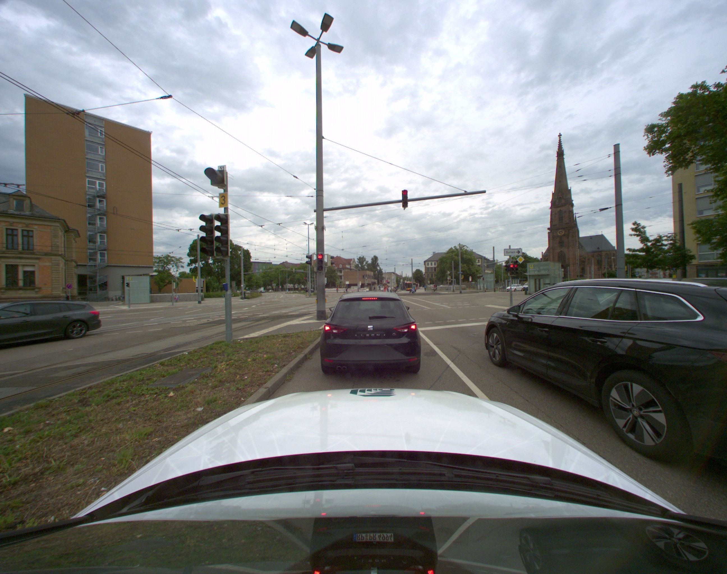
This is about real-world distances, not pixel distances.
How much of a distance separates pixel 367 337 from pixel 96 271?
2911 inches

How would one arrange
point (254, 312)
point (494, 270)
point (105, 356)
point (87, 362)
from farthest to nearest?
point (494, 270) → point (254, 312) → point (105, 356) → point (87, 362)

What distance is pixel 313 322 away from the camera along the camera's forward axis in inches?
481

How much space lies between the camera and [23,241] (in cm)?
3200

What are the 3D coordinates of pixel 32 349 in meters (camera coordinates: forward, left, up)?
(8.13, 10.05, -1.90)

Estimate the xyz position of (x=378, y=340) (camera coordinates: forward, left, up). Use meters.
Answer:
(4.29, -0.16, -0.87)

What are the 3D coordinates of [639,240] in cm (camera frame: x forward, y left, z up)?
(2092, -2085, 342)

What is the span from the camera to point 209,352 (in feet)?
21.4

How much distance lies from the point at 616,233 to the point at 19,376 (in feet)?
86.5

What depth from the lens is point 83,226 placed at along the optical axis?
54533 millimetres

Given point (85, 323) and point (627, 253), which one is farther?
point (627, 253)

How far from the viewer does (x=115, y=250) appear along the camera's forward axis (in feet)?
189

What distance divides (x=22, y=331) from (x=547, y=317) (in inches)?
570

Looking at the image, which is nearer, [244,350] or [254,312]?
[244,350]

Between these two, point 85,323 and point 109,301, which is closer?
point 85,323

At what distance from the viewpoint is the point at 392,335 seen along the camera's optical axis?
433 centimetres

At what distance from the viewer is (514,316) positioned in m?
4.50

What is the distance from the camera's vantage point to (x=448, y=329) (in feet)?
32.3

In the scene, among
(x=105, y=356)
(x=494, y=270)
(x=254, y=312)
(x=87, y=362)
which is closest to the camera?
(x=87, y=362)

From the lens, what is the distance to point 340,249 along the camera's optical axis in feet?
91.1

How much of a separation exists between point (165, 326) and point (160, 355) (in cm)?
813

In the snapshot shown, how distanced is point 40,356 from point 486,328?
36.5ft

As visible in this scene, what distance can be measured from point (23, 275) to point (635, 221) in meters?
61.8
